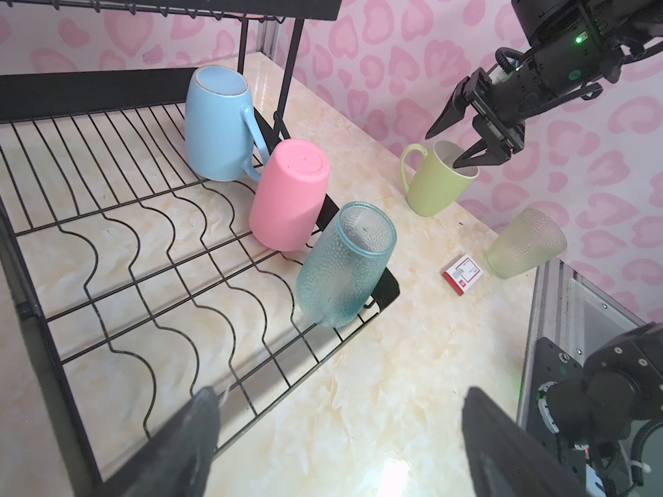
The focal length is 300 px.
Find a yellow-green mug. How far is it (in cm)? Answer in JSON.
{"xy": [433, 187], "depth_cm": 48.0}
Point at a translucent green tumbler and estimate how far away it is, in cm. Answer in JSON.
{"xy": [525, 243], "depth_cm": 45.8}
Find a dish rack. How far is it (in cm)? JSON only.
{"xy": [59, 89], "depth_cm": 34.4}
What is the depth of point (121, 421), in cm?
23.0
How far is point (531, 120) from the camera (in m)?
0.522
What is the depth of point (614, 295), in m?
0.592
